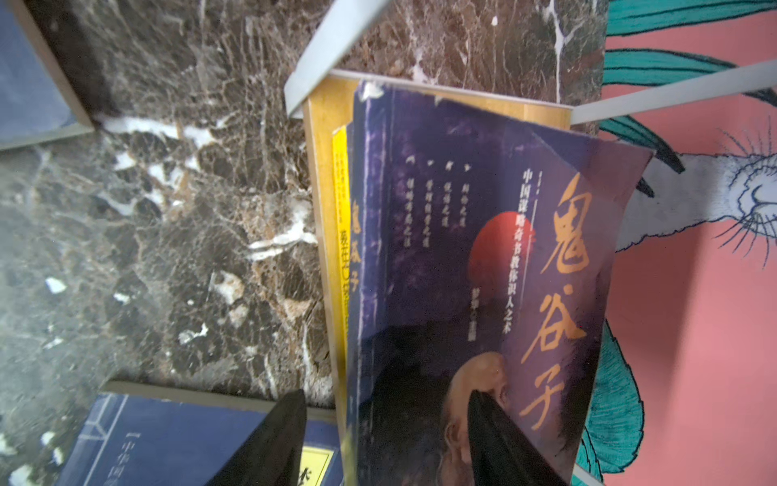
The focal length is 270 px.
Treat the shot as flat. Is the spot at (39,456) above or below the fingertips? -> below
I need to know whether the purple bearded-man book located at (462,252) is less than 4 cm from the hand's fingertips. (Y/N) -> N
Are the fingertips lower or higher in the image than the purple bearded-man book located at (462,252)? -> lower
